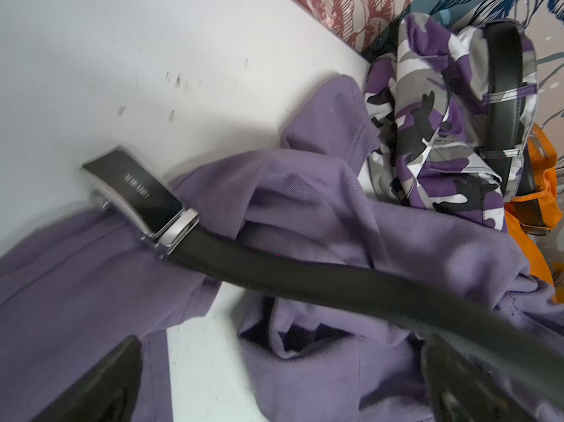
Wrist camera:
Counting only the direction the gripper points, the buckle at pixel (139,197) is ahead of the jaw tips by 95 millimetres.
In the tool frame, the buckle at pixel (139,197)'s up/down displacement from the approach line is 4 millimetres up.
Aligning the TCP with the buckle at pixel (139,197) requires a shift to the left.
